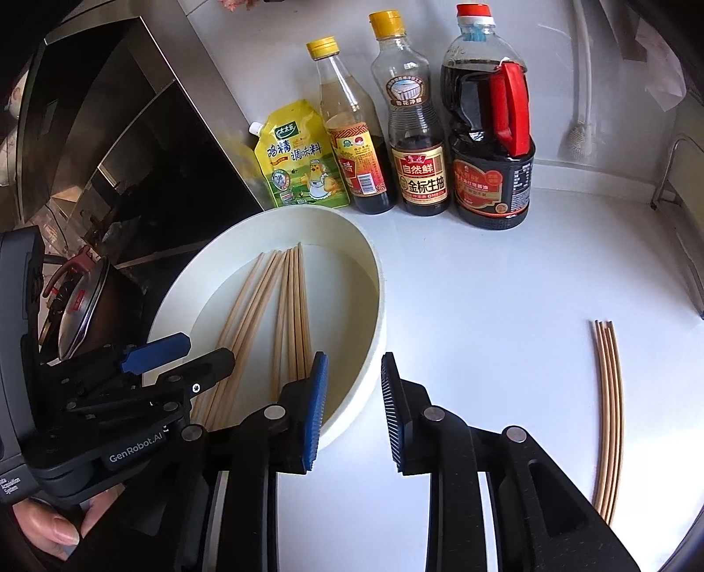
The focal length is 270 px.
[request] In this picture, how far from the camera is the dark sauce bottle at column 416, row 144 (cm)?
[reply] Roughly 25.3 centimetres.
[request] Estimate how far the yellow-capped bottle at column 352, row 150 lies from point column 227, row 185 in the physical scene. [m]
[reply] That's roughly 0.199 metres.
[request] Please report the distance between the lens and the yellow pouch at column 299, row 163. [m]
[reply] Maybe 0.362 metres.
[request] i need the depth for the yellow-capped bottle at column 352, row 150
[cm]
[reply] Roughly 27.9 centimetres from the viewpoint.
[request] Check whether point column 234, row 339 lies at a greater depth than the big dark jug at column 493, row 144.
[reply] Yes
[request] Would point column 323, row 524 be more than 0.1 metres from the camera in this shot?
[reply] Yes
